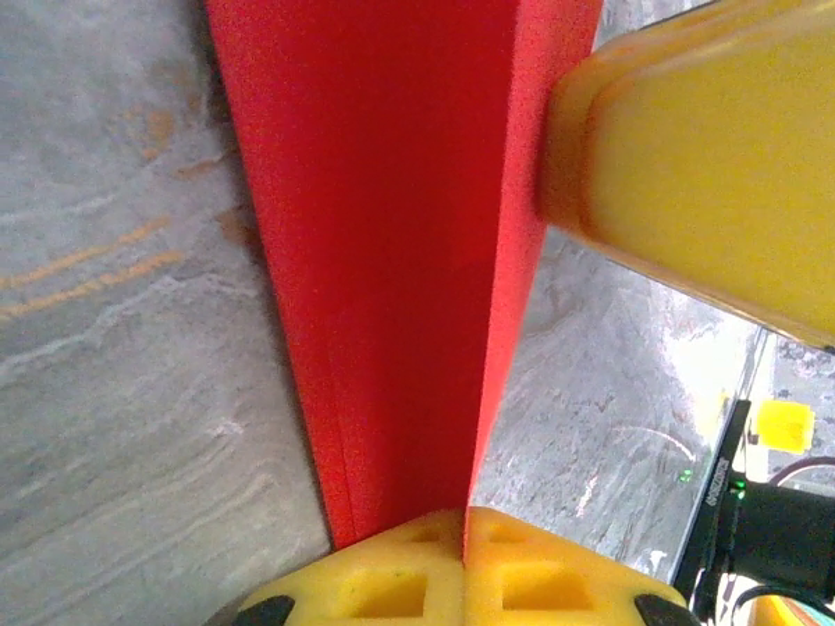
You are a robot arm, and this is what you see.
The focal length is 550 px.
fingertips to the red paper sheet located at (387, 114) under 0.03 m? No.
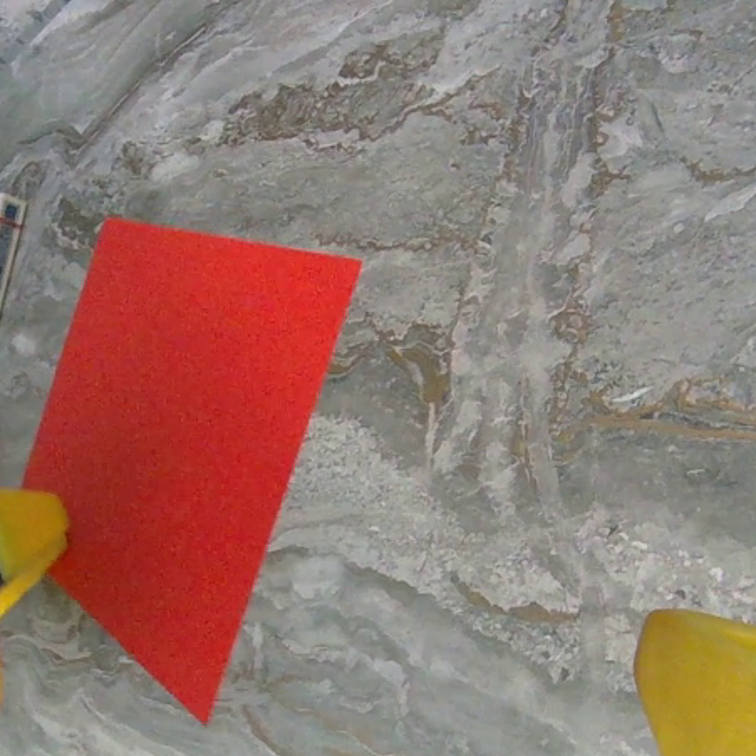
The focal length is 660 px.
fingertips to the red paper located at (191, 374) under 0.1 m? No.
